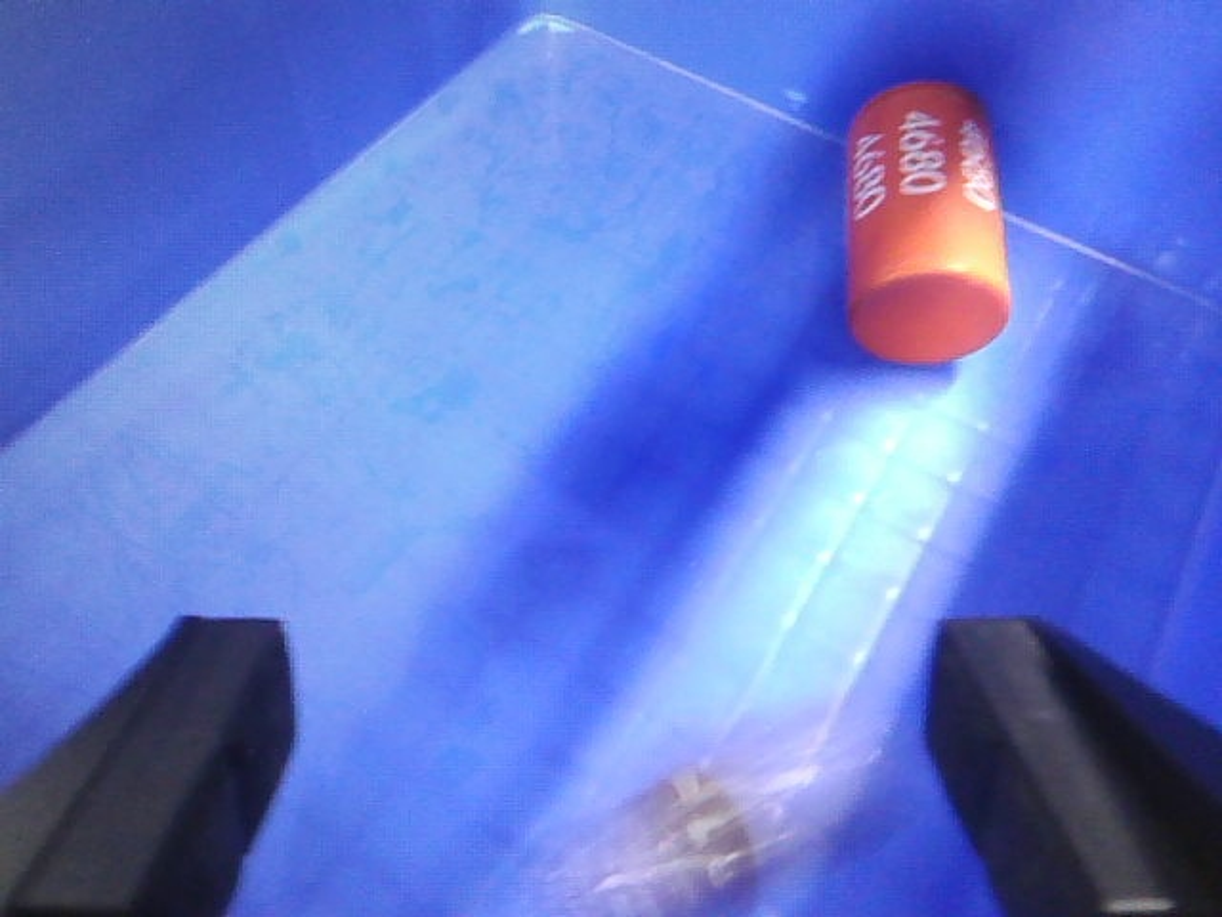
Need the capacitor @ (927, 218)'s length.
0.090 m
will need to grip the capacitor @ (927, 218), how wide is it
0.052 m
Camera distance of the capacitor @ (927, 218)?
0.300 m
